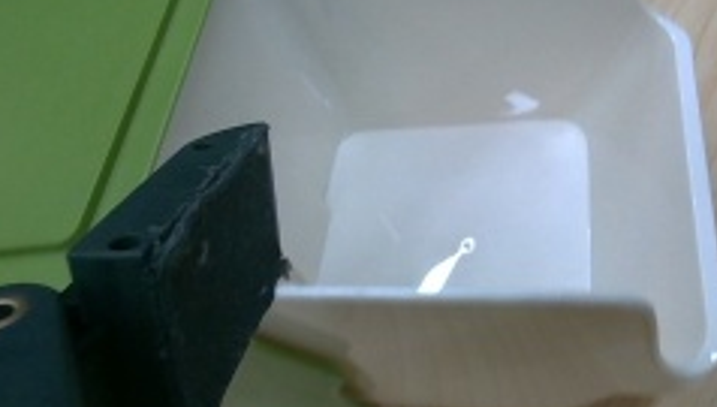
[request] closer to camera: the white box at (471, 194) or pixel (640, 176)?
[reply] It looks like pixel (640, 176) is nearer.
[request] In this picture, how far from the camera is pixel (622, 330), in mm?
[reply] That's 124 mm.
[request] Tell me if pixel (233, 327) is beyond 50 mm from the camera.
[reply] Yep.
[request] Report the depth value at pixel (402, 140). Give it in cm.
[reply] Maybe 30.5 cm.
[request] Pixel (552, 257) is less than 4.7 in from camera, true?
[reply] Nope.
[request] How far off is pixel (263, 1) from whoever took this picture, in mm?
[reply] The camera is 250 mm from pixel (263, 1).
